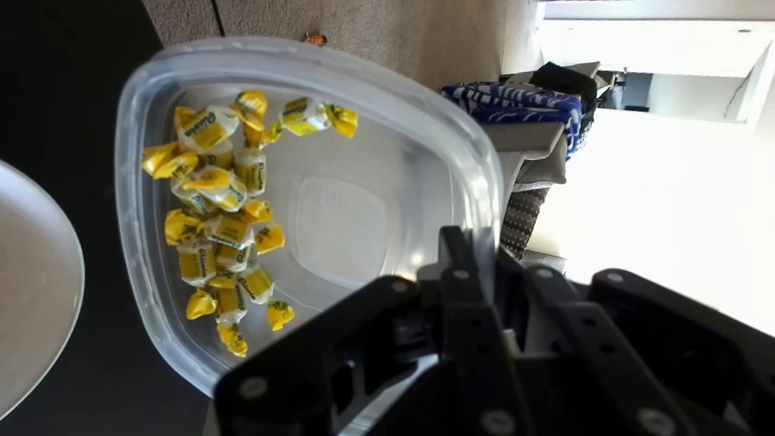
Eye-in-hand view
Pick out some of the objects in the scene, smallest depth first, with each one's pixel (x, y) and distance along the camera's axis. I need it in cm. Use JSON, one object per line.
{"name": "yellow wrapped candy", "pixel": [197, 257], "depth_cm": 19.1}
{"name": "white plate", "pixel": [42, 269], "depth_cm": 25.6}
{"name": "black cloth", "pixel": [66, 66], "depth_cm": 29.8}
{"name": "blue patterned cloth", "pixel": [486, 102], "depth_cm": 274.7}

